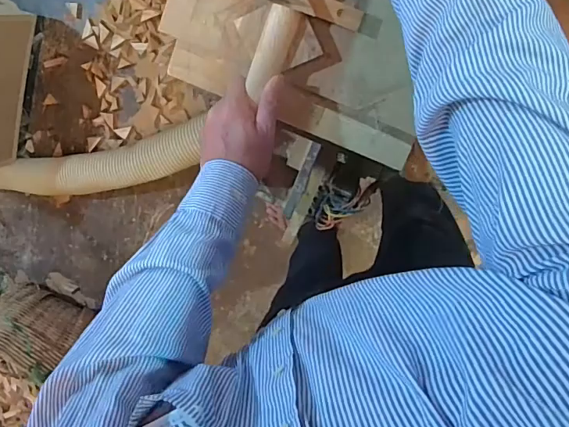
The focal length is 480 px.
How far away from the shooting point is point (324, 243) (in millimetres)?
1436

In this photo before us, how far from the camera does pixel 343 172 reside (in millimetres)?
860

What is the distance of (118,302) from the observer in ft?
1.409

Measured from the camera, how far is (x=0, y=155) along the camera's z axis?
4.782 ft

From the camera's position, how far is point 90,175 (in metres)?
1.447

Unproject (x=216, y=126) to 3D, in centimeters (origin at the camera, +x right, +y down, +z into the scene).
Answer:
(-7.7, -9.9, 54.2)

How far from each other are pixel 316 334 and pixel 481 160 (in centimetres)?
21.6

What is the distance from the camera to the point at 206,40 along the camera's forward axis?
57.3 centimetres

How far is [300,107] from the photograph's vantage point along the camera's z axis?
23.40 inches

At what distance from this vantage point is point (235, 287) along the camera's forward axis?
1662 mm

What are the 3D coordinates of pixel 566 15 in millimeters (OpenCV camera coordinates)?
(357, -225, 486)

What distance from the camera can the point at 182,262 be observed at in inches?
18.24

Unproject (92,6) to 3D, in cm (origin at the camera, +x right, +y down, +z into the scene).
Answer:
(-62.8, -67.2, 138.9)
